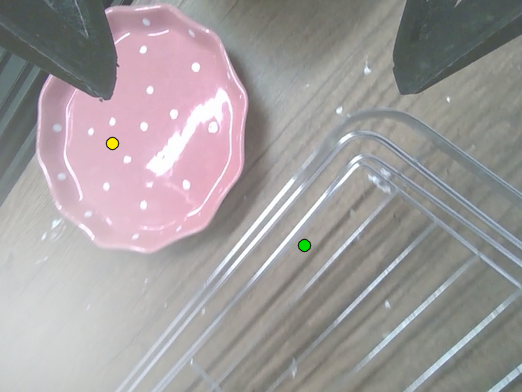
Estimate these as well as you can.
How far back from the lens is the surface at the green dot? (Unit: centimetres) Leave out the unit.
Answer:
24.1
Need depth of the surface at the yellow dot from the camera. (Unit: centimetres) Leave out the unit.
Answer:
27.3
